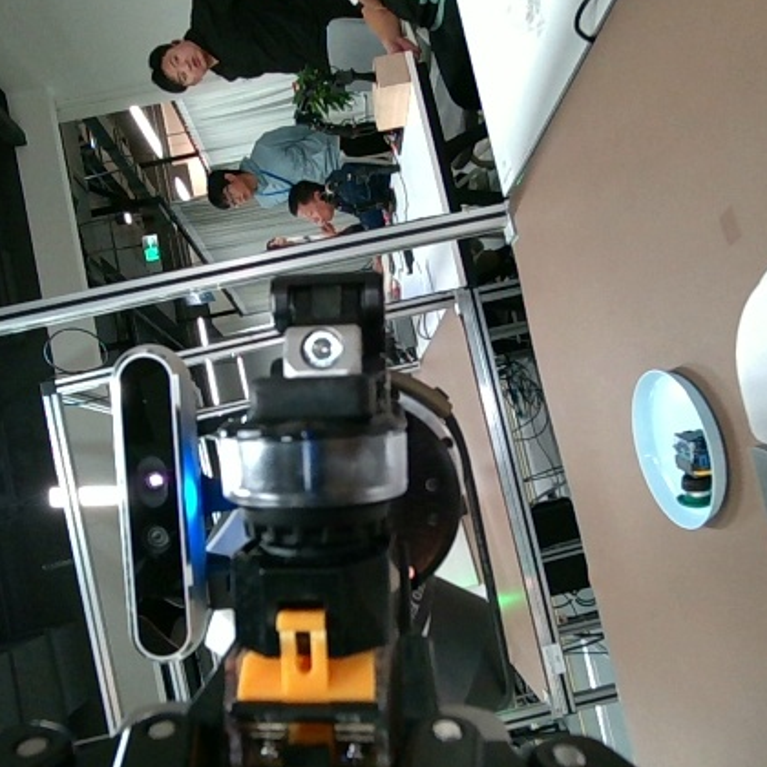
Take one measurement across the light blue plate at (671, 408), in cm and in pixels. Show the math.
Physical size ≈ 17.6 cm
Edge pixels: (660, 372), (699, 526)
Size in the image = √((699 − 660)² + (526 − 372)²) = 159 px
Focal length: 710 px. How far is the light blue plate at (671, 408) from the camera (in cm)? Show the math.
Distance = focal length × physical size / size in the image = 710 × 17.6 / 159 = 78.6 cm
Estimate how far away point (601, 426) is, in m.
1.064
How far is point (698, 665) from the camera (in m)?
0.901
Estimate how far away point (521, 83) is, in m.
1.082
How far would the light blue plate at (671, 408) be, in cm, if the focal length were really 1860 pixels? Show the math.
Distance = focal length × physical size / size in the image = 1860 × 17.6 / 159 = 205.9 cm
